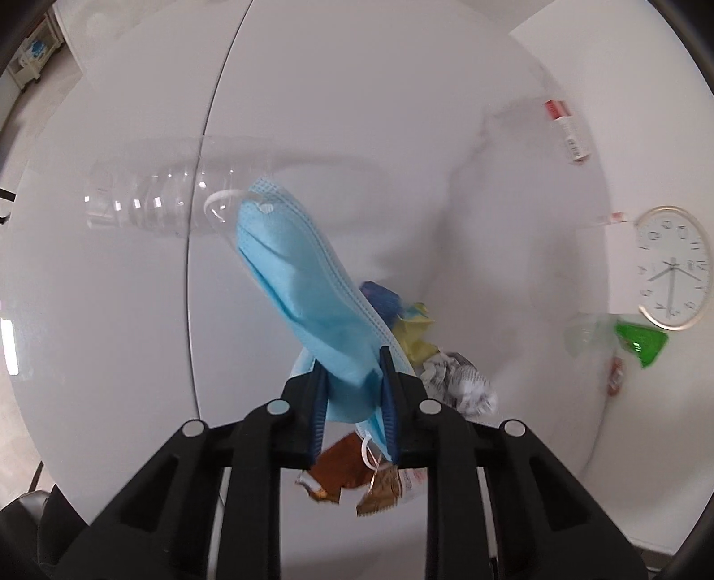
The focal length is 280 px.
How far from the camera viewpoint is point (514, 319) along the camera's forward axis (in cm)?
27.7

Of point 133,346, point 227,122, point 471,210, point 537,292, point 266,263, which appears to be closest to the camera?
point 266,263

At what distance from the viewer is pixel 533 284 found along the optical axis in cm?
29.3

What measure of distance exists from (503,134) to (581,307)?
30.6 centimetres

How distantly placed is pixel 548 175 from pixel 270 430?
1.551 feet

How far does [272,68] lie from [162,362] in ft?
0.880

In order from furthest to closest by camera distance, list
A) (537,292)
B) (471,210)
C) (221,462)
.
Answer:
(537,292) → (471,210) → (221,462)

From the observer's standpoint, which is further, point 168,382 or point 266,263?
point 168,382

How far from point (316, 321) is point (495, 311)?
9.17 inches

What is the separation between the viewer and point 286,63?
0.631ft

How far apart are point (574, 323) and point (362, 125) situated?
42.0 centimetres

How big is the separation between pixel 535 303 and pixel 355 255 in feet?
0.804

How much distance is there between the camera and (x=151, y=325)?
0.155m

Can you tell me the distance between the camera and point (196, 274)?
169mm

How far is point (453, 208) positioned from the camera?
0.248m

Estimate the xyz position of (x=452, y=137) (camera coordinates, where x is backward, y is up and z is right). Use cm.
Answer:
(-25.4, 16.5, 10.3)

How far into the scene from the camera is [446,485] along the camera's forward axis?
0.147ft

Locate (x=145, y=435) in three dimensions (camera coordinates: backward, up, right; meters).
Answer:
(-0.145, -0.113, -0.165)

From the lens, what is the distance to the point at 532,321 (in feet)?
0.955

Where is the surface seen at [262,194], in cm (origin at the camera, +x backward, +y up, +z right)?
(-9.4, 3.6, -3.5)

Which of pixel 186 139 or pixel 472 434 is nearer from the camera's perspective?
pixel 472 434

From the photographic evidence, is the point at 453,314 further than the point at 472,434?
Yes

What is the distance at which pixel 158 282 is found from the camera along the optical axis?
0.159 meters
